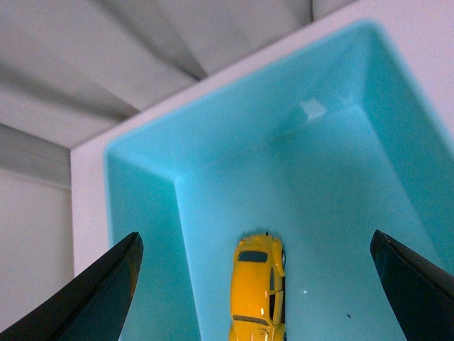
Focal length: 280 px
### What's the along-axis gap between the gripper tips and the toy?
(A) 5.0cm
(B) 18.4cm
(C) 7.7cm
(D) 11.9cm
C

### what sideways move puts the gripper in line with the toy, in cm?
1.6cm to the right

